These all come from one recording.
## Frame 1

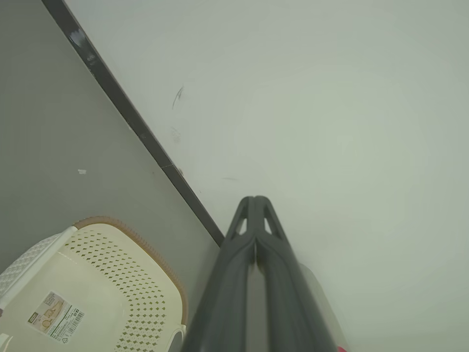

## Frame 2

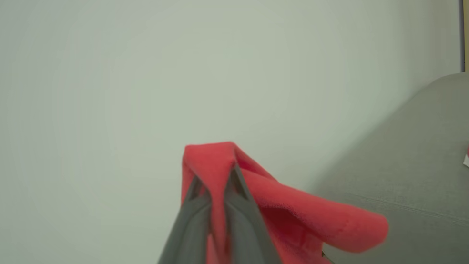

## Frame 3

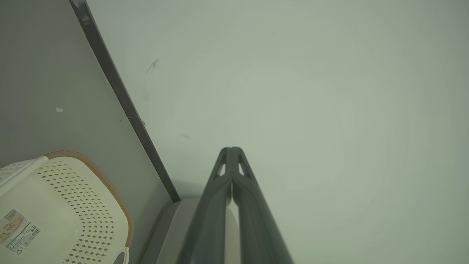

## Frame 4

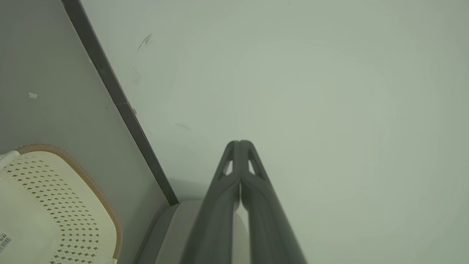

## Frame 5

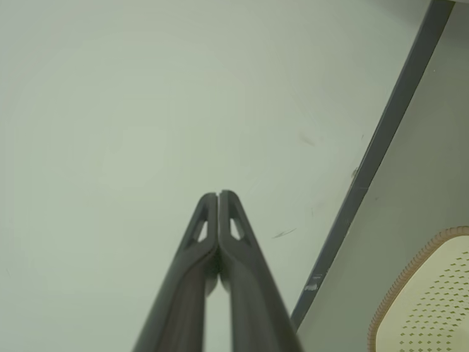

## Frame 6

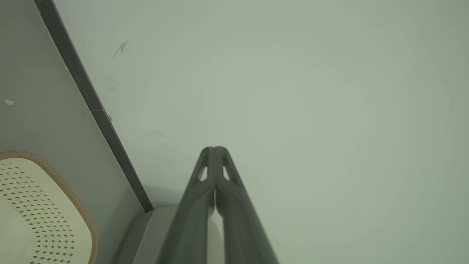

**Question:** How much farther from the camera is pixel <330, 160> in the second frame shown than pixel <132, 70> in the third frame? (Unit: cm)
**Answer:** 18 centimetres

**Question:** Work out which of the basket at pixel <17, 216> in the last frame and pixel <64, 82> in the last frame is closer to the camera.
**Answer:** the basket at pixel <17, 216> in the last frame

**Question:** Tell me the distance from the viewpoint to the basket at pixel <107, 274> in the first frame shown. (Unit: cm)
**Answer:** 46 centimetres

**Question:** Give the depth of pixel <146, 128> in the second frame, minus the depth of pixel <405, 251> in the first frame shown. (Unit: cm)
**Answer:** -28 centimetres

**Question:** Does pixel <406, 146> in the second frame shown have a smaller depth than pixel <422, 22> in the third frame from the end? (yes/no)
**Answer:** no

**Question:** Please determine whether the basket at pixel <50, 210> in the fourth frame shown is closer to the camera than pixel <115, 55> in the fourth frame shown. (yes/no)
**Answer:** yes

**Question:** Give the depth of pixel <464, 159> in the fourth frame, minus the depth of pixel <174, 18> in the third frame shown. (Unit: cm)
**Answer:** 10 centimetres

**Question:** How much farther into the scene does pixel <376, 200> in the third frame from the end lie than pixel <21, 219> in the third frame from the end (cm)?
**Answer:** 31 centimetres

